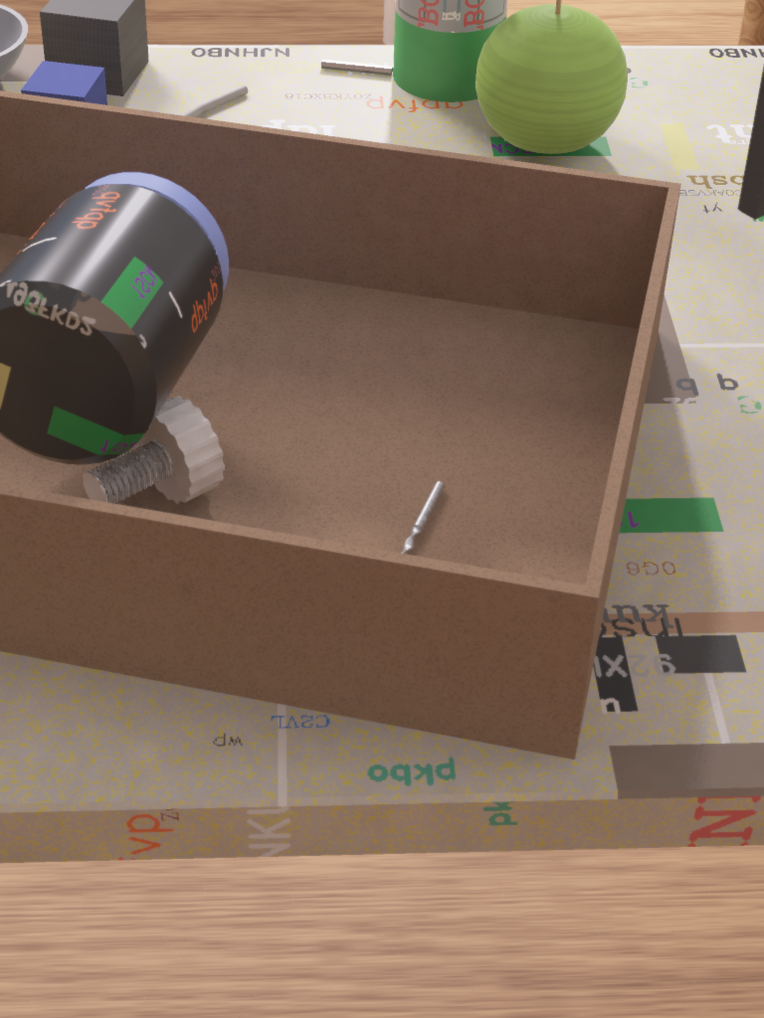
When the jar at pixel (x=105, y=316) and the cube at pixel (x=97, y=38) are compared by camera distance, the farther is the cube.
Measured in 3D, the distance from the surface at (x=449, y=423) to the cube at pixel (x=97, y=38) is 33.7 centimeters.
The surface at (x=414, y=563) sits 55.0 centimeters from the camera.
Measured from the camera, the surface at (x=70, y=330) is 60.4 centimeters away.
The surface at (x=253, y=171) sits 77.2 centimeters from the camera.
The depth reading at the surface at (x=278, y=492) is 68.6 centimeters.
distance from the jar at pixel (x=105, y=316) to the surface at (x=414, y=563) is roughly 14.4 centimeters
